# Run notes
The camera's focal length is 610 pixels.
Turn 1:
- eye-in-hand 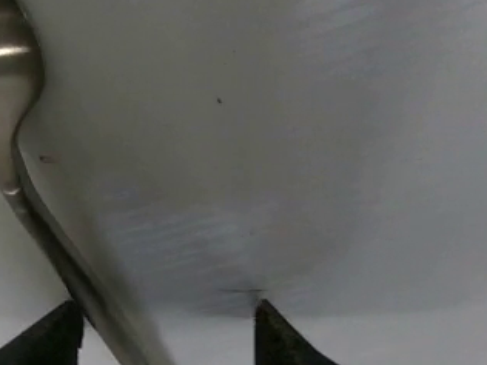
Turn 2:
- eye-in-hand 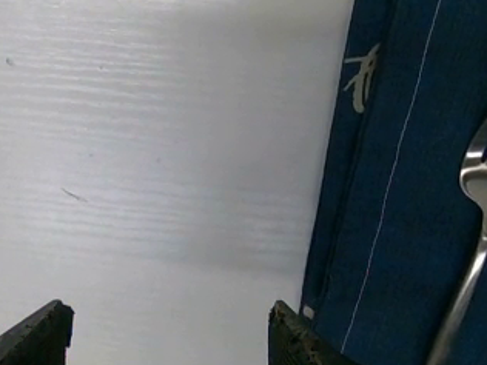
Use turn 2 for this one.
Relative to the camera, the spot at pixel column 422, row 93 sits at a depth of 22.4 cm.
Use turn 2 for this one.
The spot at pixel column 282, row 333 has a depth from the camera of 12.4 cm.
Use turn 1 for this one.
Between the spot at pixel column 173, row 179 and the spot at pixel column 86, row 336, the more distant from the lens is the spot at pixel column 86, row 336.
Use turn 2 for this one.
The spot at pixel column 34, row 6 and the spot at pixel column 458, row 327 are 21.0 cm apart.
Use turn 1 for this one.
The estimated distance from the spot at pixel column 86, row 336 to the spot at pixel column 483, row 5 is 11.5 cm.
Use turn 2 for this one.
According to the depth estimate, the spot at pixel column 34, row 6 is 21.8 cm from the camera.
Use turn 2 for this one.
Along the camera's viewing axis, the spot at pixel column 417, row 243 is 24.5 cm out.
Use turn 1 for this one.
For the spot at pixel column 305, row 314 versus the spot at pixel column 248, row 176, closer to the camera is the spot at pixel column 248, row 176.
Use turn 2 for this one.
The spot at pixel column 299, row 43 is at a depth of 22.1 cm.
